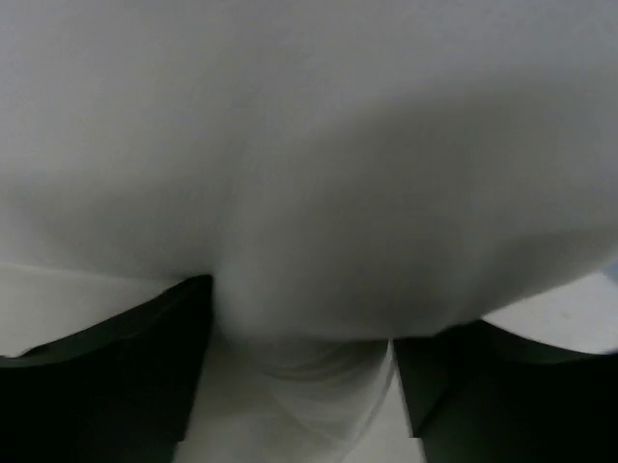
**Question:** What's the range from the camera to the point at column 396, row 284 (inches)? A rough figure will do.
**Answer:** It's about 5 inches away.

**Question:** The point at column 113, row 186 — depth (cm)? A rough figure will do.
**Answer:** It's 12 centimeters away.

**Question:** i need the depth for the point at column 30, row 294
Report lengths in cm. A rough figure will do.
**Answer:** It's 14 centimeters away.

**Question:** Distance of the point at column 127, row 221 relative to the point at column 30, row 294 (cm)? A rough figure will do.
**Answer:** roughly 5 centimeters

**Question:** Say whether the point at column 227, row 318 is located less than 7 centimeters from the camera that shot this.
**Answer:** no

